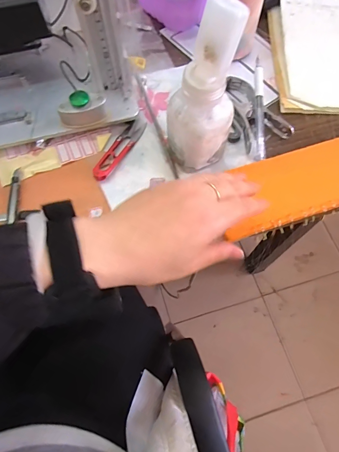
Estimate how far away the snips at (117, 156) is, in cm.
39.7
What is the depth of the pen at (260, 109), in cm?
39.2
